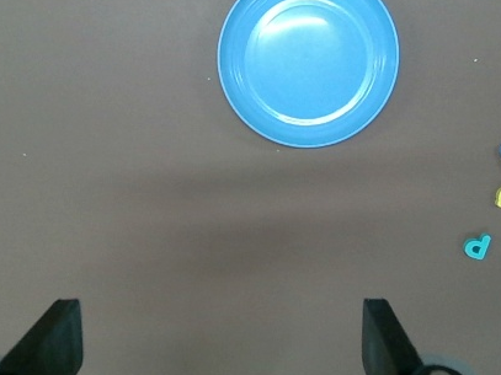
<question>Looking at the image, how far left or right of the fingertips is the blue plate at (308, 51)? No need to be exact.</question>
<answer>7 cm to the right</answer>
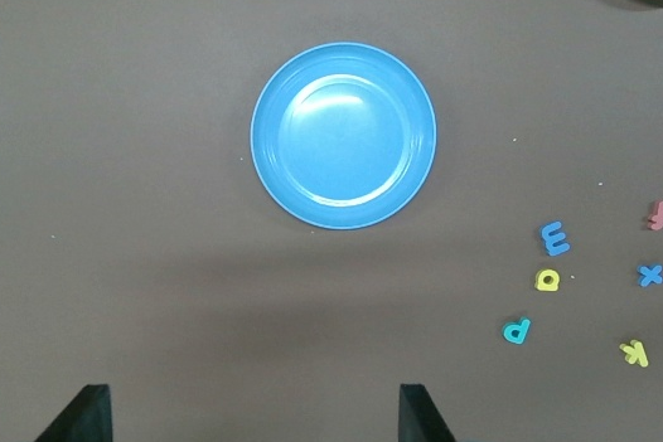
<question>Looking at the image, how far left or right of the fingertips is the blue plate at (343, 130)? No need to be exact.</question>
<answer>7 cm to the right</answer>
